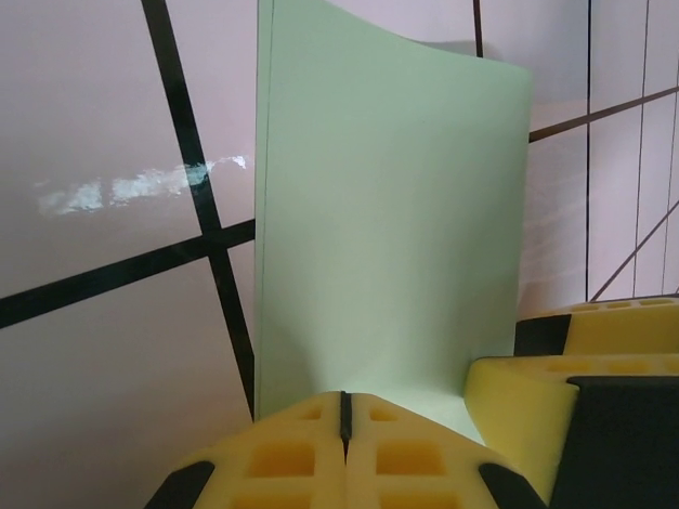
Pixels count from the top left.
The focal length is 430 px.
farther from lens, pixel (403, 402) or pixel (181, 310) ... pixel (403, 402)
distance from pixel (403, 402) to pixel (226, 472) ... 72 mm
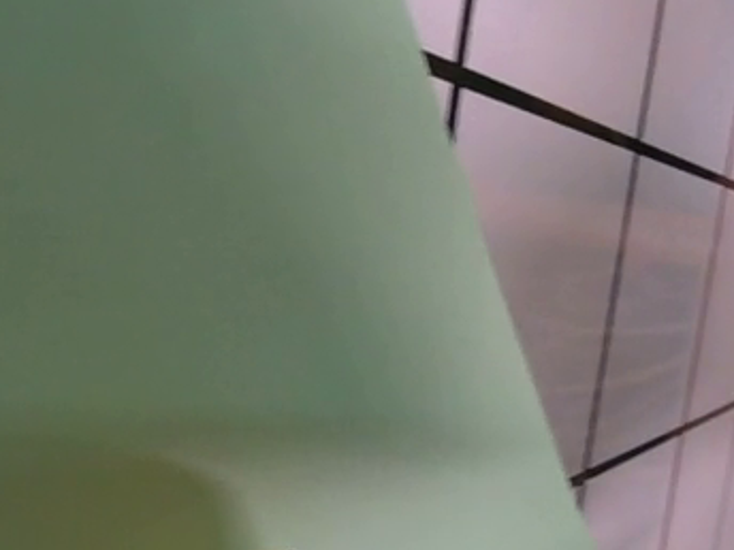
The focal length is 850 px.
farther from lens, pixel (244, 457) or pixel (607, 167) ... pixel (607, 167)
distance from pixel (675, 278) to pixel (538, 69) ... 132 mm
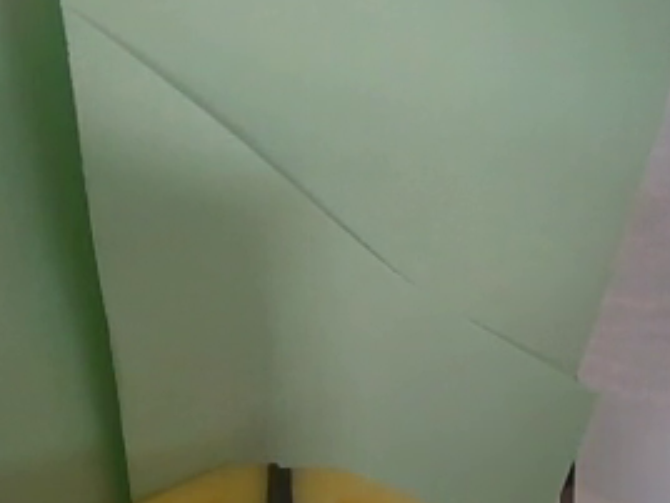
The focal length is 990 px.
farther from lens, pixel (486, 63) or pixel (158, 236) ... pixel (486, 63)
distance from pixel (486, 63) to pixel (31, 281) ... 63 mm
